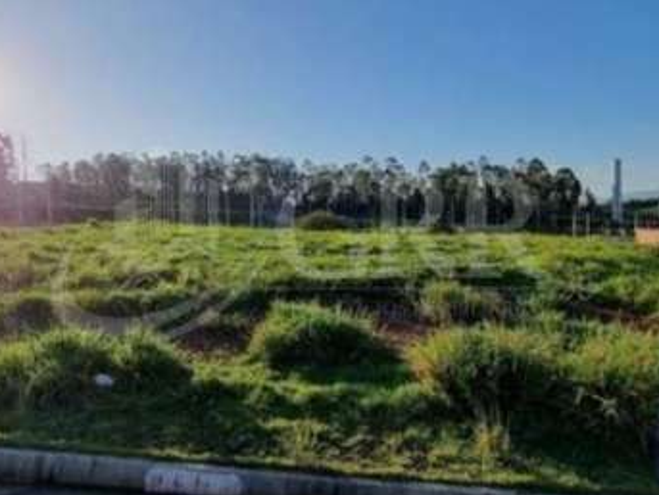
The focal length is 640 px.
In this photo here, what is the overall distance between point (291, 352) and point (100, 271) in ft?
15.4

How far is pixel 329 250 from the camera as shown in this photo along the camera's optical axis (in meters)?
13.2

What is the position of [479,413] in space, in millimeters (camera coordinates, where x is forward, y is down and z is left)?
(3467, 899, -809)

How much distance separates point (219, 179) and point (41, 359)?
48135 mm

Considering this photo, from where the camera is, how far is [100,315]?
20.5 feet

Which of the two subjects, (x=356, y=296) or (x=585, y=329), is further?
(x=356, y=296)

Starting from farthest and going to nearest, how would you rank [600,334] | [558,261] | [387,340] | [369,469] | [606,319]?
[558,261], [606,319], [387,340], [600,334], [369,469]

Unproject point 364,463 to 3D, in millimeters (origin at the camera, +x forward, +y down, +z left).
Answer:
(3096, 1044, -166)

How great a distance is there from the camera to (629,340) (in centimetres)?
403

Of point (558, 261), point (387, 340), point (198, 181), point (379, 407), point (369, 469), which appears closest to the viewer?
point (369, 469)

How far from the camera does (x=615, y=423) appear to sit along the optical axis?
3.30m

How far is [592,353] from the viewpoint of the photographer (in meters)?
3.71

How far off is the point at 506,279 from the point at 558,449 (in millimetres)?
5425

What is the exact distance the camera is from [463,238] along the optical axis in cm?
1788

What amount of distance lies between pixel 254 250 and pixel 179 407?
9031mm

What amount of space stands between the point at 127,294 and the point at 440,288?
3212 millimetres

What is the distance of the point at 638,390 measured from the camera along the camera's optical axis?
131 inches

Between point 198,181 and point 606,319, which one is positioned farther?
point 198,181

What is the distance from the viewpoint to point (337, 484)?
2855 millimetres

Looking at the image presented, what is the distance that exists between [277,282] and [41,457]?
15.0 ft

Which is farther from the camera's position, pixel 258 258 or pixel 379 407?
pixel 258 258

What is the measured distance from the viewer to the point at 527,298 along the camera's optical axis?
6.84 m

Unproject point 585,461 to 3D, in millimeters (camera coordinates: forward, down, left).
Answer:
(3123, 1042, -1241)
